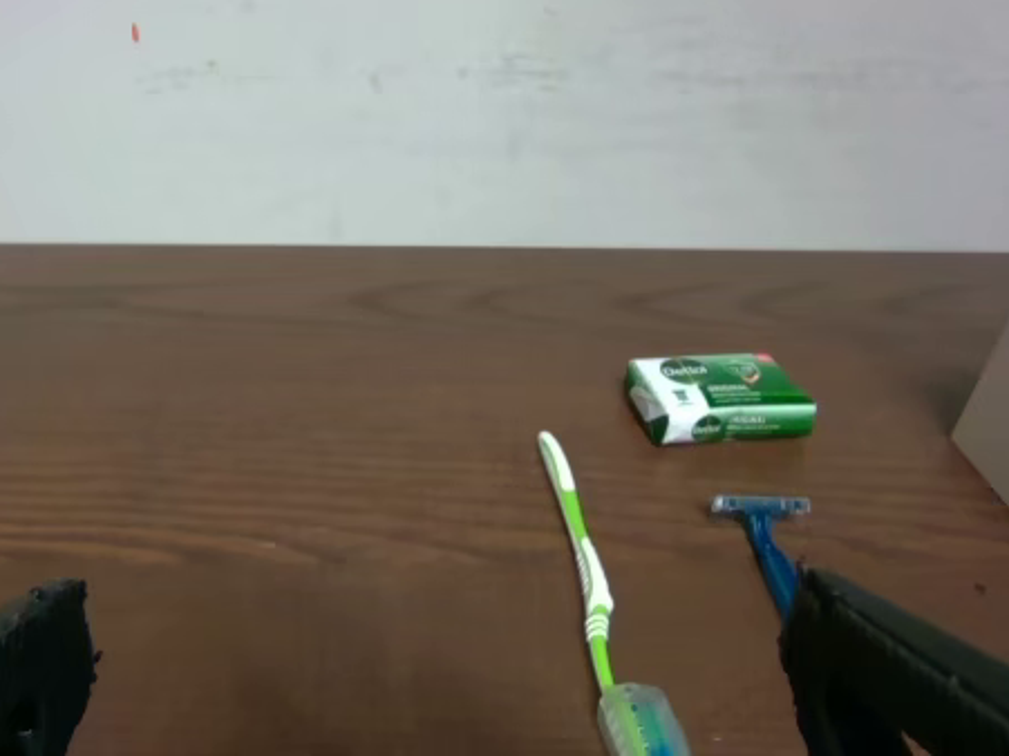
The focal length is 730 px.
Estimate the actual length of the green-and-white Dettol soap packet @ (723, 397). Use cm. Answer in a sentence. Measured end to end, the green-and-white Dettol soap packet @ (723, 397) is approximately 9.3 cm.
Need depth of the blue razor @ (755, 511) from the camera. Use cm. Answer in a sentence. The blue razor @ (755, 511) lies at roughly 33.9 cm from the camera.
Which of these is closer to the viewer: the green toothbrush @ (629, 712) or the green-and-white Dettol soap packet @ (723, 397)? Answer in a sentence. The nearer to the camera, of the green toothbrush @ (629, 712) and the green-and-white Dettol soap packet @ (723, 397), is the green toothbrush.
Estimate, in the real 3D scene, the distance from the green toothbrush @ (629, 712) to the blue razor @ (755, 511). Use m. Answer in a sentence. The 3D distance between the green toothbrush @ (629, 712) and the blue razor @ (755, 511) comes to 0.134 m.
